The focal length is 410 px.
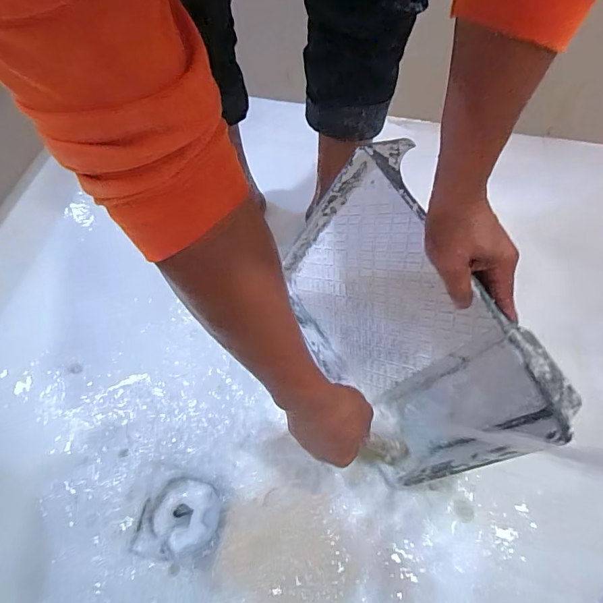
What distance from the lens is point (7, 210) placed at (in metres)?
0.814

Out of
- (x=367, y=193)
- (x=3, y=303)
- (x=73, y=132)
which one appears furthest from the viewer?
(x=3, y=303)

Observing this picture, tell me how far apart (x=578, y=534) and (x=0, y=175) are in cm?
119.2

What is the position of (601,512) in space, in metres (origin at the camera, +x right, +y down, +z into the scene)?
(0.406, 0.286, 0.556)

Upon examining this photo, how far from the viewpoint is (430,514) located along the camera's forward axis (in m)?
0.561

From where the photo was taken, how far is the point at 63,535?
1.788ft

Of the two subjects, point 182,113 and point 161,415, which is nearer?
point 182,113

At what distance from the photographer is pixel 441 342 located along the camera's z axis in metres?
0.482

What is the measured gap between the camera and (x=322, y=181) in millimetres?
708

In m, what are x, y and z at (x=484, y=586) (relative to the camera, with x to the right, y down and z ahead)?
(0.231, 0.359, 0.518)

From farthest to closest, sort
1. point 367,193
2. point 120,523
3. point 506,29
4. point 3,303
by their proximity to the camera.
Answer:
point 3,303 > point 120,523 > point 367,193 > point 506,29

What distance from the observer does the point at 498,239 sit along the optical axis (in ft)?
1.204

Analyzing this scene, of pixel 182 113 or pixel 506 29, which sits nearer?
pixel 182 113

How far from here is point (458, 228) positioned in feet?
1.195

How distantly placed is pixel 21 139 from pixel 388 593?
110.1 centimetres

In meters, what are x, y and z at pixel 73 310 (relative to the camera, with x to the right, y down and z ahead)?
(-0.413, 0.016, 0.744)

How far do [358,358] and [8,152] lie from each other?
0.868 metres

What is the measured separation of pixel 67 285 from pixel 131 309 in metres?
0.138

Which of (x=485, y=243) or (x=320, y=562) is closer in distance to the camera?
(x=485, y=243)

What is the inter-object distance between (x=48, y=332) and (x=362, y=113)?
2.061 feet

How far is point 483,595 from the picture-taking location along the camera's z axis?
0.513 m

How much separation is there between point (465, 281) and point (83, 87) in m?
0.333

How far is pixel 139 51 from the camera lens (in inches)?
8.12
